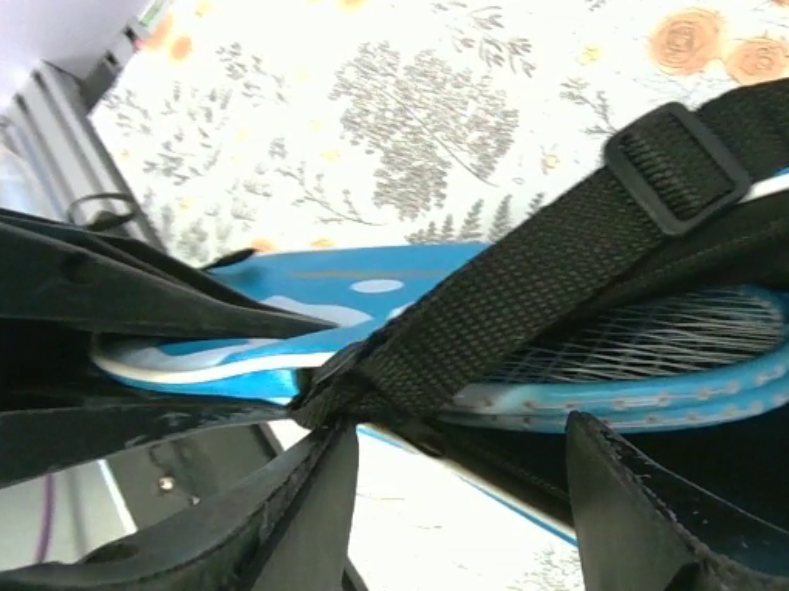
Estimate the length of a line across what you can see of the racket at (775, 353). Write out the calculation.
Actual size: about 2.7 cm
Edges: (771, 290), (779, 406)
Apparent size = sqrt((779 - 771)^2 + (406 - 290)^2) = 116 px
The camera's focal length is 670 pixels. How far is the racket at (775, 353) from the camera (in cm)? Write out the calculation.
Depth = focal length * actual size / apparent size = 670 * 2.7 / 116 = 15.6 cm
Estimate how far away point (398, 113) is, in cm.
43.2
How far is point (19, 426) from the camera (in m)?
0.152
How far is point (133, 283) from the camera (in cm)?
16.9
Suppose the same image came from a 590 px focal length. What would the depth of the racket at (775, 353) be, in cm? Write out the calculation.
Depth = focal length * actual size / apparent size = 590 * 2.7 / 116 = 13.7 cm
